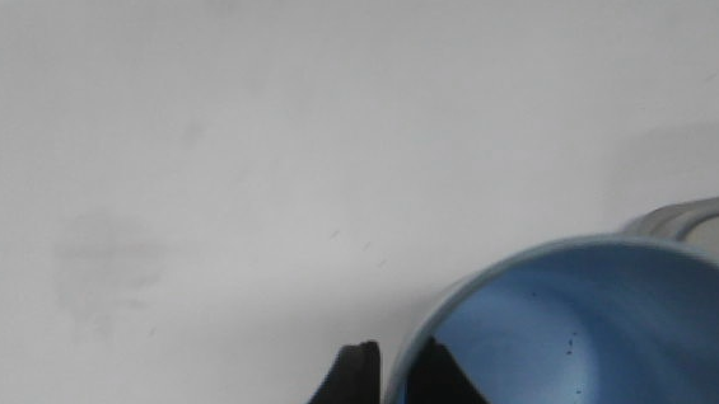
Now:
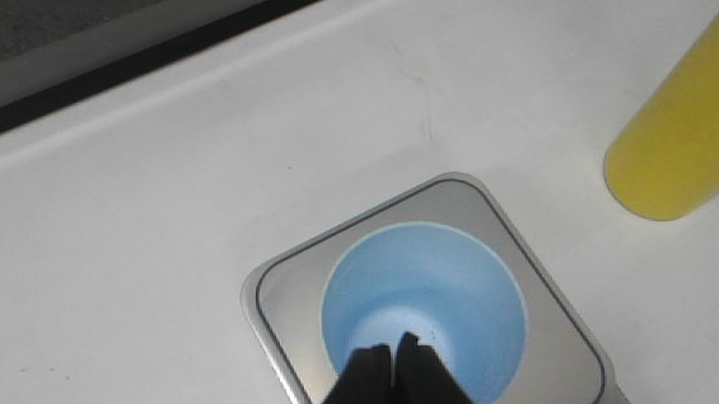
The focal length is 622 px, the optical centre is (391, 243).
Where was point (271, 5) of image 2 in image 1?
out of view
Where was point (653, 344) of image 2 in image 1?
out of view
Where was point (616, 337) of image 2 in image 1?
out of view
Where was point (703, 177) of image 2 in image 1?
out of view
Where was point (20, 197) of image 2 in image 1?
[363, 15]
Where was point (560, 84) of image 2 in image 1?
out of view
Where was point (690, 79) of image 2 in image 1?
out of view
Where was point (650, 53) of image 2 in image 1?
out of view
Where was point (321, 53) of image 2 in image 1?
out of view
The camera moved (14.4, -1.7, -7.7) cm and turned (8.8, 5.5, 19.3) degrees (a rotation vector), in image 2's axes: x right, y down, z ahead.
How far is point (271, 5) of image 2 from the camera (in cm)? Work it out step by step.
Same point in image 1: out of view, so can't triangulate
Depth by eye ≈ 41.3 cm
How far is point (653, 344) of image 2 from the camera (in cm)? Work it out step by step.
Same point in image 1: out of view, so can't triangulate
Depth by eye ≈ 35.4 cm
